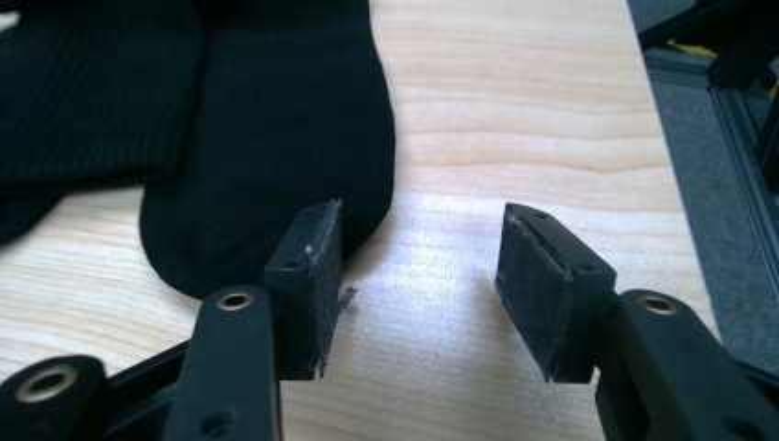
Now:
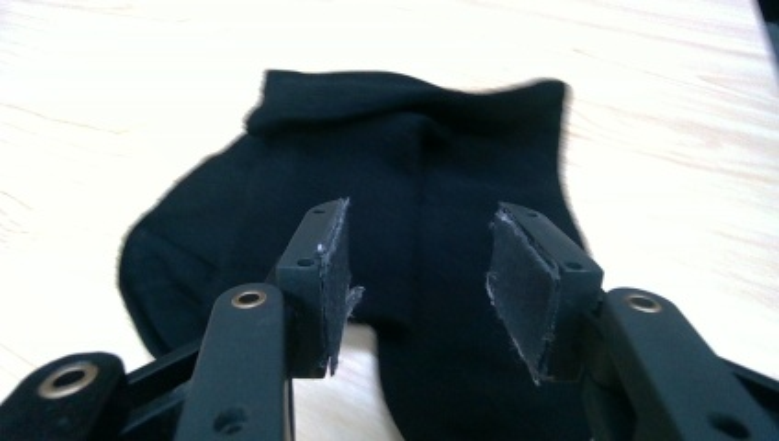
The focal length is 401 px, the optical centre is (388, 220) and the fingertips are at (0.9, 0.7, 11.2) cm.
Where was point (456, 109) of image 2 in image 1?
out of view
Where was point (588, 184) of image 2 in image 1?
[404, 28]
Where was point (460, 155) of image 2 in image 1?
[260, 14]
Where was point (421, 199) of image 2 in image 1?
[205, 59]
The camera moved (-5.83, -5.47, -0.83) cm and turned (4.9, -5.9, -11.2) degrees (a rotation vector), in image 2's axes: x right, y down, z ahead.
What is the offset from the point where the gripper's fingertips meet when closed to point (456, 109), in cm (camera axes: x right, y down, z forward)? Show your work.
Same point in image 1: out of view, so can't triangulate
Depth by eye ≈ 19.6 cm
Right of the camera = (x - centre x) × depth / focal length = (456 - 388) × 19.6 / 401 = 3.3 cm
Down from the camera = (y - centre y) × depth / focal length = (109 - 220) × 19.6 / 401 = -5.4 cm
Offset = (right, down, depth) - fingertips = (3.3, -5.4, 19.6) - (0.9, 0.7, 11.2) = (2.4, -6.1, 8.4) cm
Between the fingers? no
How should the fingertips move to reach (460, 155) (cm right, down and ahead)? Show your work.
Same point in image 1: (260, 14)
Lens distortion: small
Without the rotation = (260, 14) rotated by (-4.9, 5.9, 11.2) degrees = (344, 44)
Shift in x = 344 - 460 = -116 px
Pixels from centre = 344 - 388 = -44 px
Depth = (focal length × move right - pixels from centre × move ahead) / shift = (401 × (-5.83) - (-44) × (-0.83)) / (-116) = (-2337.83 - 36.52) / (-116) = -2374.35 / (-116) = 20.5 cm
Right of the camera = (x - centre x) × depth / focal length = (460 - 388) × 20.5 / 401 = 3.7 cm
Down from the camera = (y - centre y) × depth / focal length = (155 - 220) × 20.5 / 401 = -3.3 cm
Offset = (right, down, depth) - fingertips = (3.7, -3.3, 20.5) - (0.9, 0.7, 11.2) = (2.8, -4.0, 9.3) cm
Between the fingers? no
